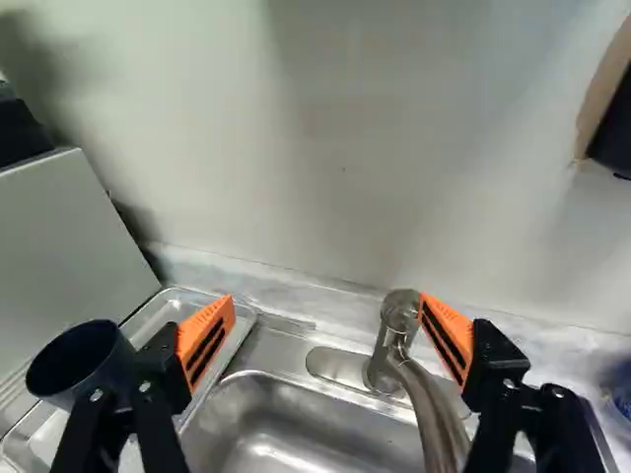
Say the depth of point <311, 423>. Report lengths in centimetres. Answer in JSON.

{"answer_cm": 42.0}

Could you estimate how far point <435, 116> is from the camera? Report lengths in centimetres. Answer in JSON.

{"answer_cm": 25.1}

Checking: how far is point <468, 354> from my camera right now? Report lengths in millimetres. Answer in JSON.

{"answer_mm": 117}

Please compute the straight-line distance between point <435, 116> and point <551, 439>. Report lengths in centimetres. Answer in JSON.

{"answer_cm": 27.0}

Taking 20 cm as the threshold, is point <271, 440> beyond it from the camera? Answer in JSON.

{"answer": true}

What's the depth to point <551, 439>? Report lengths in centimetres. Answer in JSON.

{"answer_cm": 8.9}

